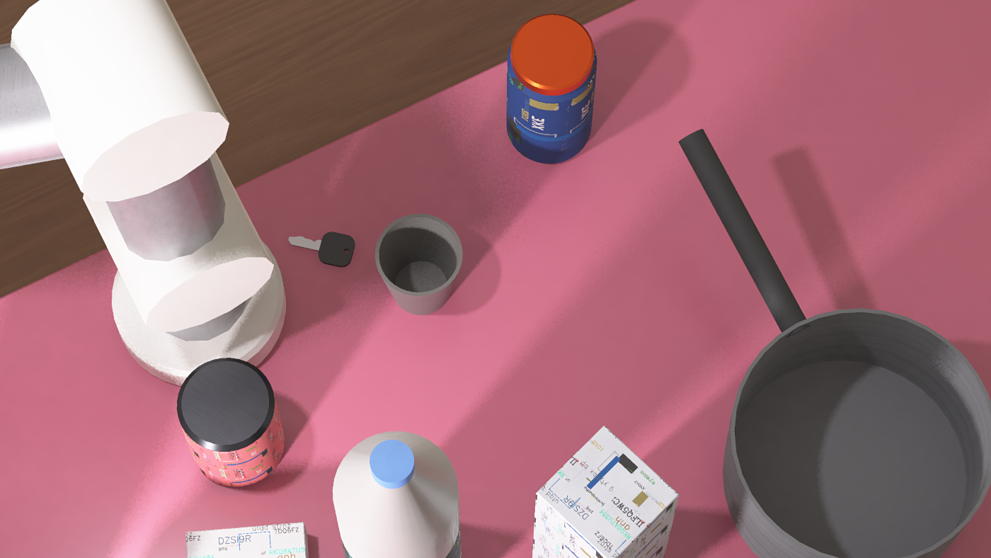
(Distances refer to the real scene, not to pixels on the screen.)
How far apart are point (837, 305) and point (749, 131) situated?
0.165 meters

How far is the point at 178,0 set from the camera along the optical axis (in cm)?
302.6

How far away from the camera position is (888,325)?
2.119 metres

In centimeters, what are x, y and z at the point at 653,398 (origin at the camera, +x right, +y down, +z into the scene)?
(12.6, 9.5, 219.9)

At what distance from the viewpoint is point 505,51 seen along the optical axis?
3.007 metres

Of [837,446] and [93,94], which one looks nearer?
[93,94]

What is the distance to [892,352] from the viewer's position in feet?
7.113

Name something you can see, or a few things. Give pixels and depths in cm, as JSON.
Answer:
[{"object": "can", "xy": [231, 422], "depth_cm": 207.8}, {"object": "bottle", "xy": [398, 499], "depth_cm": 188.2}]

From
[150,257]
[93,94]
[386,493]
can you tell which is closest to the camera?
[93,94]

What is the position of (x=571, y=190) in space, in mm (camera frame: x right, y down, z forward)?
(62, -72, 2258)

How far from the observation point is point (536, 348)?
7.261ft

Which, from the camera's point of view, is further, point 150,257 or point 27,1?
point 27,1

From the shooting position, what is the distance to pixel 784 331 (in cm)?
209.7

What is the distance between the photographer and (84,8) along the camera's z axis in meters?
1.754

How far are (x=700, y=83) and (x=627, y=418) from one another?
0.296 meters

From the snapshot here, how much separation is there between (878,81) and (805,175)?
0.342 feet

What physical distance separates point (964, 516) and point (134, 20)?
773 millimetres

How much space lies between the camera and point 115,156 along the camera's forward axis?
1744 mm
